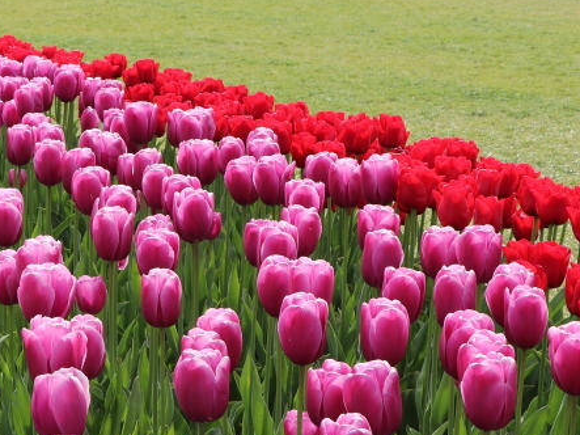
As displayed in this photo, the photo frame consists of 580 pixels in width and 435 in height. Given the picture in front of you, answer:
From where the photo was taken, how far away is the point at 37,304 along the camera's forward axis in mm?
2696

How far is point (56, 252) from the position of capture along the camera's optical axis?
2884 millimetres

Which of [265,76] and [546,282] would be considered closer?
[546,282]

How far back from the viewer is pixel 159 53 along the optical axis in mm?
11974

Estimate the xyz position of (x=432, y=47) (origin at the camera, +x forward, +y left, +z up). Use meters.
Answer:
(12.73, -1.69, 2.01)

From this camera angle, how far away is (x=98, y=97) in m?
5.45

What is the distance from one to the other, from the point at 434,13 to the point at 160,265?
1313 cm

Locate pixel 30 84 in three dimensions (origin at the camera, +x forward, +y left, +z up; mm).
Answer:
(5424, 1331, 680)

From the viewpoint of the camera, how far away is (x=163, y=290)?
2735 millimetres

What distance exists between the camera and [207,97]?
5.69 meters

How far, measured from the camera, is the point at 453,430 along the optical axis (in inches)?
104

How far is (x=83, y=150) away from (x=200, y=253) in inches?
24.6

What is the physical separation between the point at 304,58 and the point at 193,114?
730 cm

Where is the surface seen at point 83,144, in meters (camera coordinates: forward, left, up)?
(4.54, 0.88, 0.31)

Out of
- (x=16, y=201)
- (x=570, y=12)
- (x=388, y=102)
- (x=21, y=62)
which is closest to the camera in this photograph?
(x=16, y=201)

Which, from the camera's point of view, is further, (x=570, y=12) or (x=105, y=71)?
(x=570, y=12)

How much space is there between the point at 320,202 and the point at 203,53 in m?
8.71

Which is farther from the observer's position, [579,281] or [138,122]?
[138,122]

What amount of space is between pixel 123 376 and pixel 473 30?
11588mm

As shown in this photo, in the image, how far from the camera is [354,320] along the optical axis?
3.70 m

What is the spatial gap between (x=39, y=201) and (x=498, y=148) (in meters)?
4.31

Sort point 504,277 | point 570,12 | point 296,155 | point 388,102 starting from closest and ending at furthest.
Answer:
1. point 504,277
2. point 296,155
3. point 388,102
4. point 570,12

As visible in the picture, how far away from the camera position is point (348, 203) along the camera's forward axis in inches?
157
